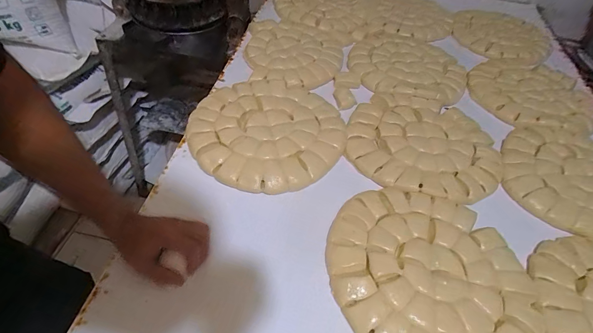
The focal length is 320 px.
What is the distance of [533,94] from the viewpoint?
2.746ft

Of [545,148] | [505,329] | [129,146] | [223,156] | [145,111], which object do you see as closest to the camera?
[505,329]

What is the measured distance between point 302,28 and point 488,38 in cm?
56.3

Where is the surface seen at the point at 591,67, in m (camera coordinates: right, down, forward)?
(1.057, -0.355, 1.157)

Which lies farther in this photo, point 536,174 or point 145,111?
point 145,111

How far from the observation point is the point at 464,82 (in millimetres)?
855

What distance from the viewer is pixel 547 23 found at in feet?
4.35

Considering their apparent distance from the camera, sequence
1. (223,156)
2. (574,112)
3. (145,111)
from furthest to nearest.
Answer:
(145,111) > (574,112) > (223,156)

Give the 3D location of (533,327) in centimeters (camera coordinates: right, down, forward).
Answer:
(33.9, 23.0, 46.2)

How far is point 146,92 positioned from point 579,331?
5.068 feet

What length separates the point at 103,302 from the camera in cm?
45.3

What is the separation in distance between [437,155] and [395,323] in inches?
13.58

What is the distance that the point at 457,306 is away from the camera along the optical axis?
0.47 m

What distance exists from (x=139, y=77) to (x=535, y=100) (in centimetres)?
142.8

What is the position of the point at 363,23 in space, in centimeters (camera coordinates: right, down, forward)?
(20.7, -44.0, 99.8)

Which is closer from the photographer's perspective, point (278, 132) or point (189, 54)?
point (278, 132)

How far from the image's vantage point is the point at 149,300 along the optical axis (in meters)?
0.46

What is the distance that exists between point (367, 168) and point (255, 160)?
0.714ft

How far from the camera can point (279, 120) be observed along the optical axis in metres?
0.68

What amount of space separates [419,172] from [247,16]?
0.76 meters

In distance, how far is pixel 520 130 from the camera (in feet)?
2.46

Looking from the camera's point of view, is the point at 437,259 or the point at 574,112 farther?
the point at 574,112

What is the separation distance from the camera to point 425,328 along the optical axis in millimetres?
446
